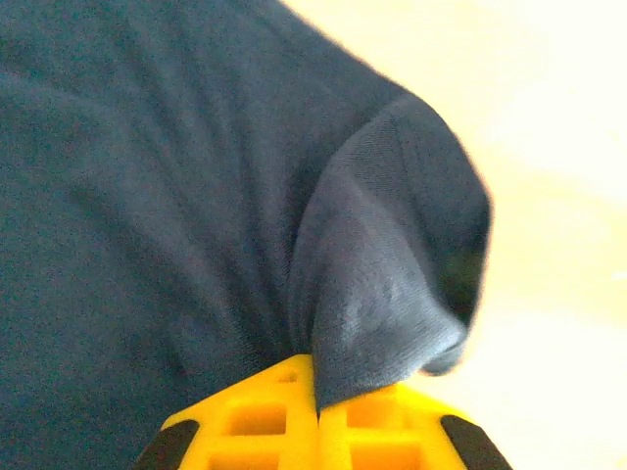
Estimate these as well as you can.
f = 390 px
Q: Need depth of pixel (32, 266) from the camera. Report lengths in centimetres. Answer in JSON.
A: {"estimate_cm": 11.4}
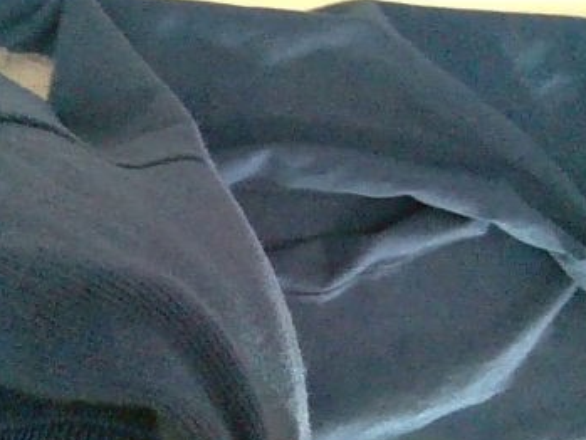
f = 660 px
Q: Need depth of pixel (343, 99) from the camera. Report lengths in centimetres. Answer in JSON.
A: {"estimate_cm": 25.0}
